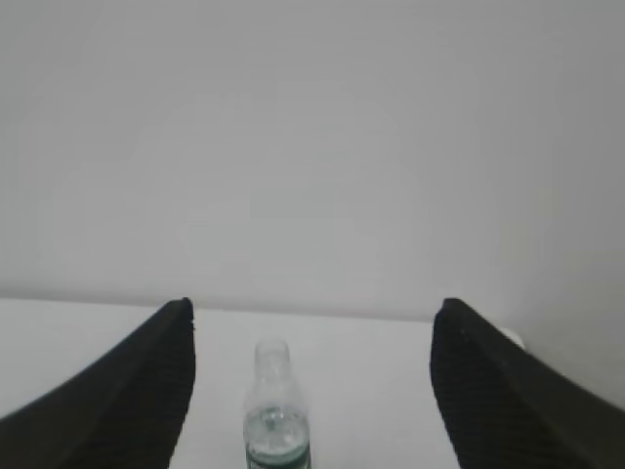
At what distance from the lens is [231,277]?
29.53 inches

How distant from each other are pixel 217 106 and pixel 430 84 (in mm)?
268

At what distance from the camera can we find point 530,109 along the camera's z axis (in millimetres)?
589

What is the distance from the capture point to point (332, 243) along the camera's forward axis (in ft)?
2.325

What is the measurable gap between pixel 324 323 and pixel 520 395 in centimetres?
65.1

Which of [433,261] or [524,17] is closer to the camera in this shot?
[524,17]

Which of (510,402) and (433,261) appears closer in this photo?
(510,402)

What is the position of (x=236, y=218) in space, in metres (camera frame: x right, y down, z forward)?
(-0.114, 0.002, 0.701)

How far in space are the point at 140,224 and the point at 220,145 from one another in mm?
186

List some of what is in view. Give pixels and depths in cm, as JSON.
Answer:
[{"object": "bottle", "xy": [275, 415], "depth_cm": 40.7}]

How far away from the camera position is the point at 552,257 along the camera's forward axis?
679 millimetres

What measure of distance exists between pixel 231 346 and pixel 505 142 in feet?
1.489

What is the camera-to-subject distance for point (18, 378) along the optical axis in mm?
611

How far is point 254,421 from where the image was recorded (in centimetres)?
41.5

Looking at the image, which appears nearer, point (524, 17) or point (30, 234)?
point (524, 17)

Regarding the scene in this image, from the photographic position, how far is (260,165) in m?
0.656

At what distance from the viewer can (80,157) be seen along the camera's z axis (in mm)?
671

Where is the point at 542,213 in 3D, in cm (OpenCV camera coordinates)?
(30.7, -0.4, 65.1)
